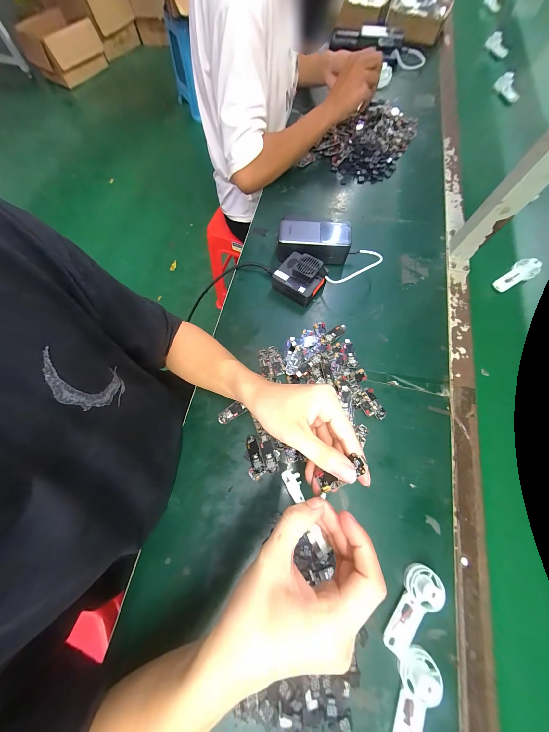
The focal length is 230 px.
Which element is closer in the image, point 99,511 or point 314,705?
point 99,511

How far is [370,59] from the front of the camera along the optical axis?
446 mm

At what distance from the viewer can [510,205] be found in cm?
34.7

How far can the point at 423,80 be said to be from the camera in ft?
2.060

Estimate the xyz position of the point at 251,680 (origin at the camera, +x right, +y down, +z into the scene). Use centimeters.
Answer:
(-1.5, 21.3, 15.6)

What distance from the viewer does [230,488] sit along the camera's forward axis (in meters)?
0.325

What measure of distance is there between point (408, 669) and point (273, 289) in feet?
1.741

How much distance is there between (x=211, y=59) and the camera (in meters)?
0.411

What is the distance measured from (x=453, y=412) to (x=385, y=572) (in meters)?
0.239

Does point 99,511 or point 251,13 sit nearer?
point 99,511

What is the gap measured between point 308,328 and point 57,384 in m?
0.330

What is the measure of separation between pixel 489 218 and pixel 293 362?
1.295ft

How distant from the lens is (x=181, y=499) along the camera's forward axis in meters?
0.318

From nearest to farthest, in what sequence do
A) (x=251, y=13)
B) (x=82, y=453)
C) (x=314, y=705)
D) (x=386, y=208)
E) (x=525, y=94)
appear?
(x=82, y=453) → (x=314, y=705) → (x=251, y=13) → (x=386, y=208) → (x=525, y=94)

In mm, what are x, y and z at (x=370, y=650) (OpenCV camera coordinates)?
(109, 323, 262)

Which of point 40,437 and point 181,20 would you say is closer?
point 40,437

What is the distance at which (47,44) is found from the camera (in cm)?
147.5

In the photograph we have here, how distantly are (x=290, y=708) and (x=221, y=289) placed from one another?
4.246 feet

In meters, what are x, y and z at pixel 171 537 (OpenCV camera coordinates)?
(-0.137, 0.228, 0.306)

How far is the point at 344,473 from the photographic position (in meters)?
0.197

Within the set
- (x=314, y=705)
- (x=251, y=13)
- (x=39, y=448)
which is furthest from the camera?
(x=251, y=13)

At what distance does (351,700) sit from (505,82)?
1.290 metres

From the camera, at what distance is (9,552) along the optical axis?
5.72 inches
